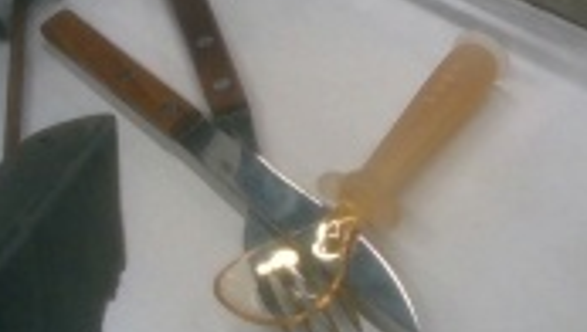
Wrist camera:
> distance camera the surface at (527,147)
About 23.3 cm.
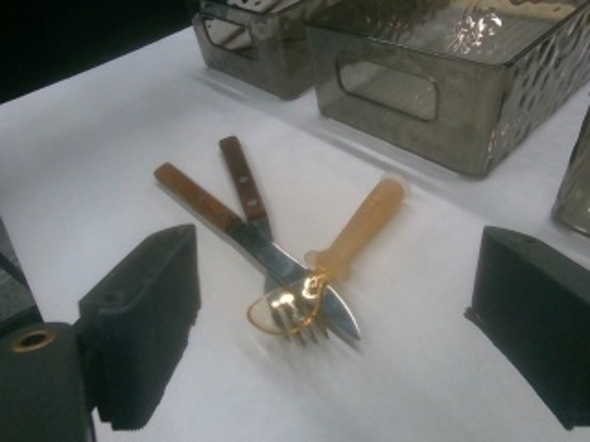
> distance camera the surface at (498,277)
About 8.9 cm.
